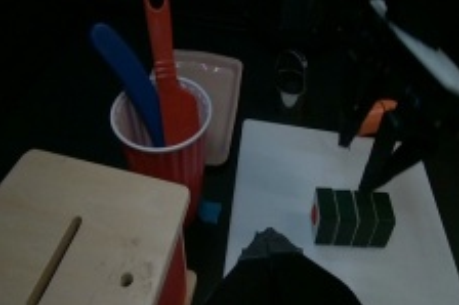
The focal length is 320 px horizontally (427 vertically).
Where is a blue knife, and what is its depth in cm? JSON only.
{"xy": [105, 39], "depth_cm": 28.2}
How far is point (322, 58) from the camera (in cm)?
57.5
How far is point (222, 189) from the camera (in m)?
0.390
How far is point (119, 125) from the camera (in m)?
0.300
